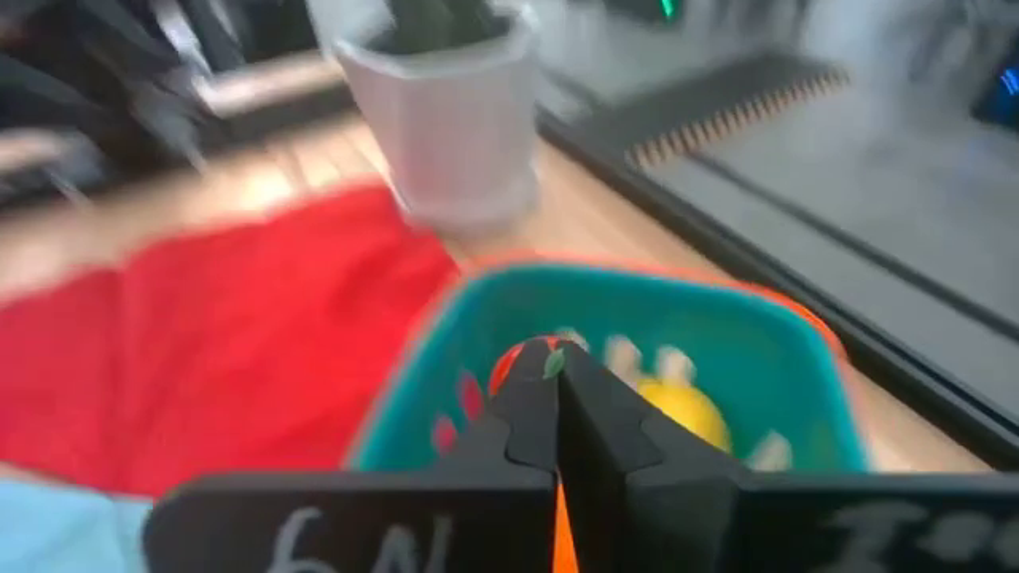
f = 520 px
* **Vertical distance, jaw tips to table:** 172 millimetres
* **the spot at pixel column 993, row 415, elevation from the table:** 16 millimetres
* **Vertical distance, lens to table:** 261 millimetres
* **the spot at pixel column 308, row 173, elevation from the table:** 0 millimetres
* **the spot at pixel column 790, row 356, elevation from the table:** 85 millimetres
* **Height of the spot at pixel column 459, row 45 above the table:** 138 millimetres
